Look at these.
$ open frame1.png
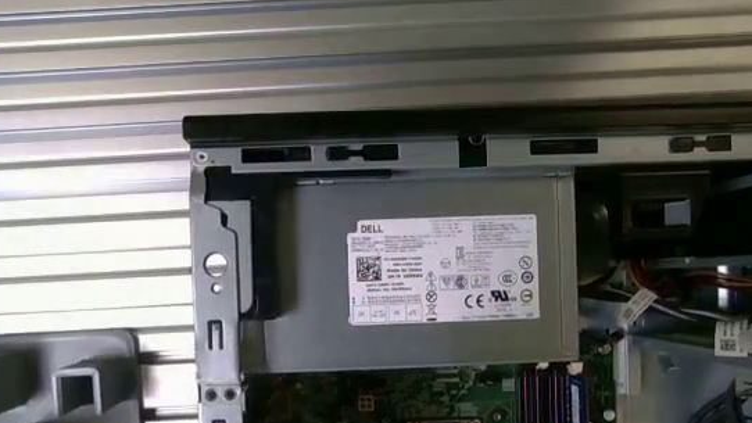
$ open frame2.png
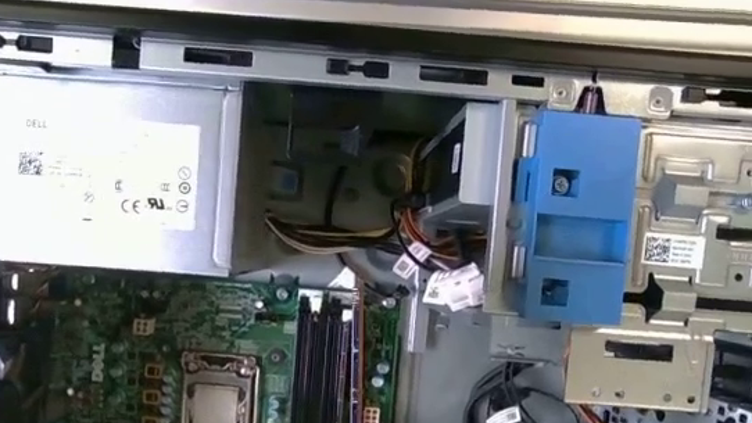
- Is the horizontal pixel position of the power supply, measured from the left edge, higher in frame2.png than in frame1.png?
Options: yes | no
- no
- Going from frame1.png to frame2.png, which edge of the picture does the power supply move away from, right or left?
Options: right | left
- right
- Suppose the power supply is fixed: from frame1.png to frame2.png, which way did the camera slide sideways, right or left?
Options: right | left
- right
